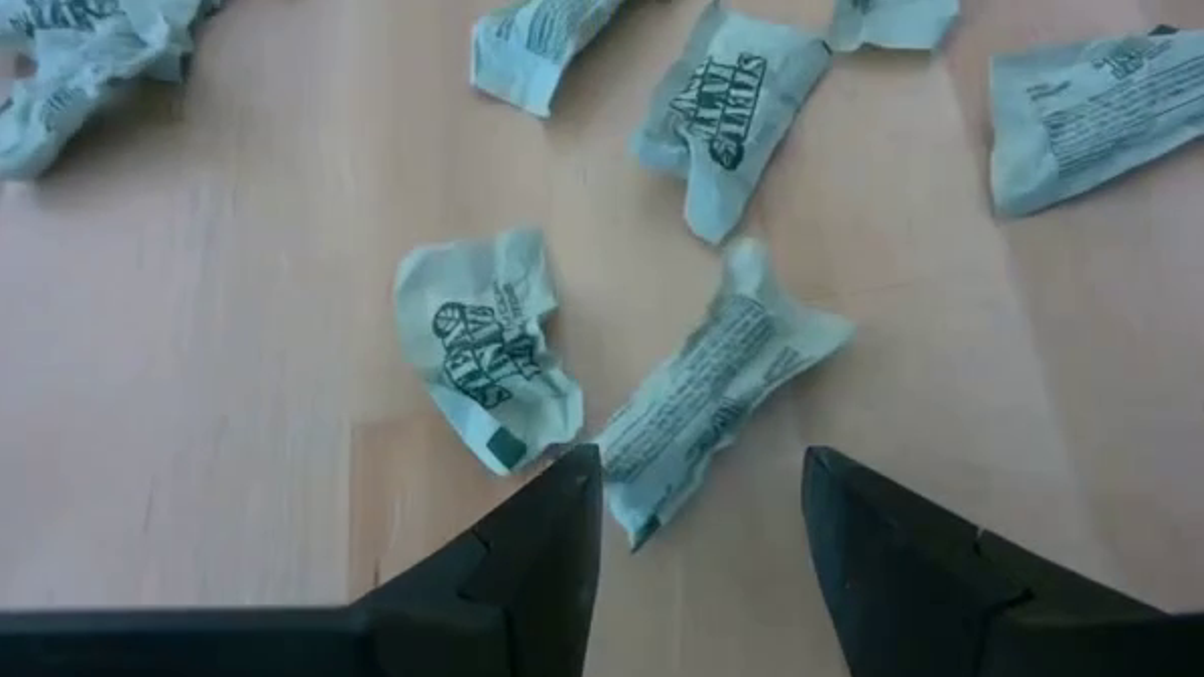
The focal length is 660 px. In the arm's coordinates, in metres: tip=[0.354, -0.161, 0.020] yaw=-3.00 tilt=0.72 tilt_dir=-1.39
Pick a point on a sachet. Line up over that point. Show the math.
Sachet: pixel (714, 381)
Going straight down, the gripper lands at: (704, 482)
Error right in the picture ≈ 0.002 m
Error up in the picture ≈ 0.017 m
Picture right, in the arm's axes = (cos(yaw), sin(yaw)) = (cos(-3.00), sin(-3.00)) = (-0.990, -0.141)
Picture up, in the arm's axes = (-sin(yaw), cos(yaw)) = (0.141, -0.990)
Move = error right * picture right + error up * picture up = 0.002 * (-0.990, -0.141) + 0.017 * (0.141, -0.990) = (0.000, -0.017) m
Goal = tip + move = (0.354, -0.161) + (0.000, -0.017) = (0.354, -0.178) m
Distance to move = sqrt(0.000^2 + (-0.017)^2) = 0.017 m
Lined up already (within 0.02 m)? 0.017 < 0.02, so yes
